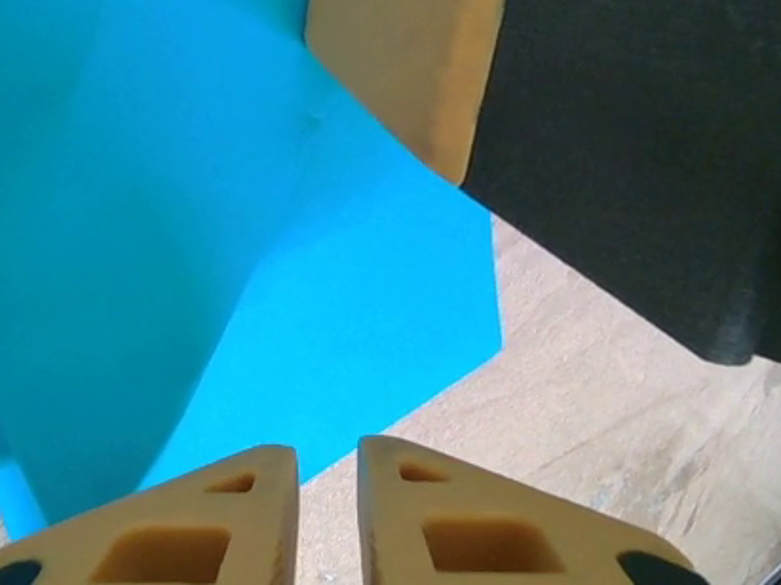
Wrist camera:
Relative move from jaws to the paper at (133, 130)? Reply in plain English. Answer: Approximately 2.5 cm to the left, 3.7 cm up and 2.4 cm forward.
